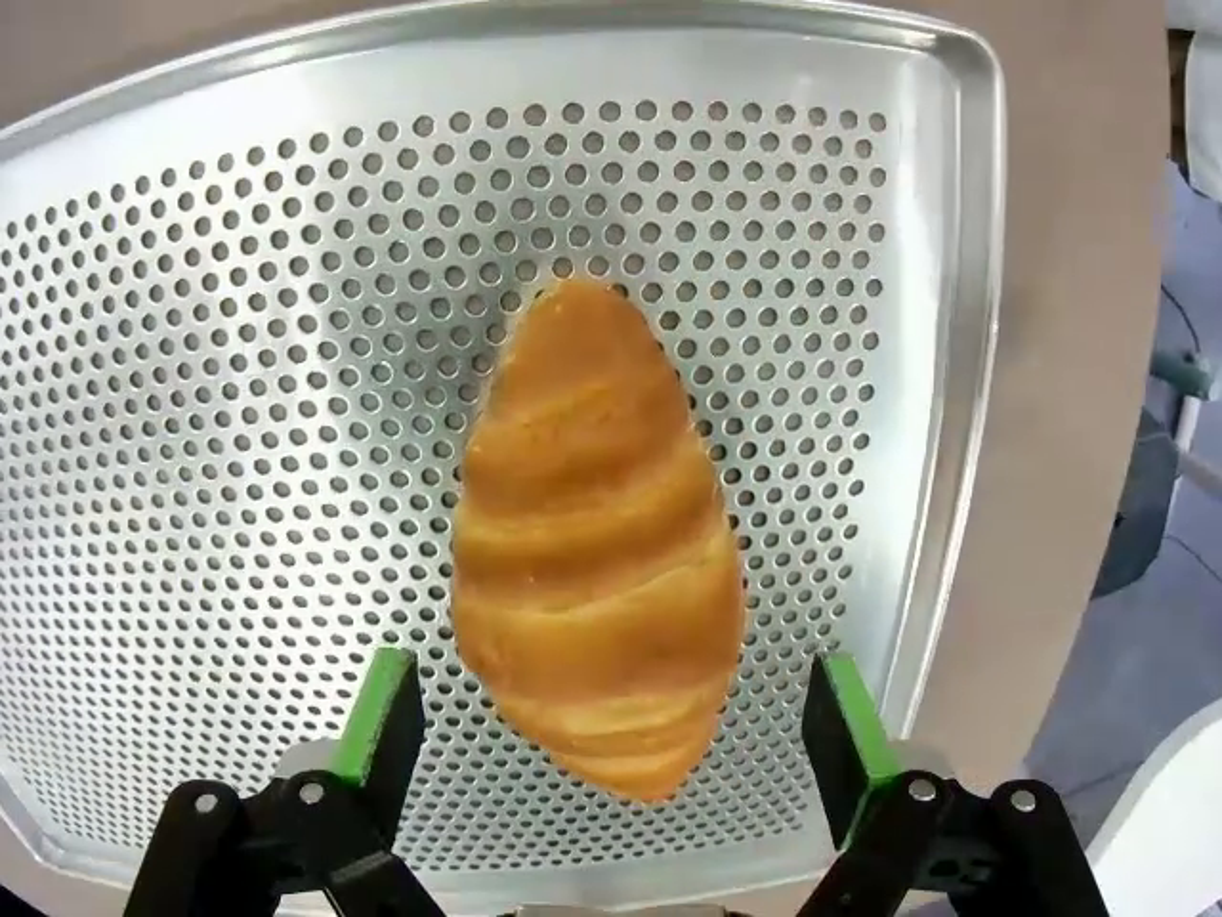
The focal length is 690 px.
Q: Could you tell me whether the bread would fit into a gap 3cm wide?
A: no
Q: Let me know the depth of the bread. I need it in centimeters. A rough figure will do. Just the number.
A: 14
